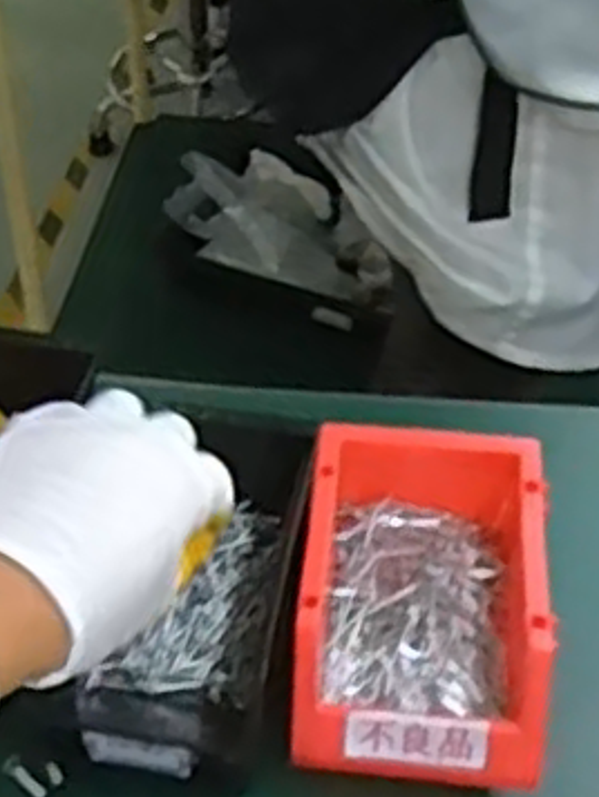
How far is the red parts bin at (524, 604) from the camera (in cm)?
59.3
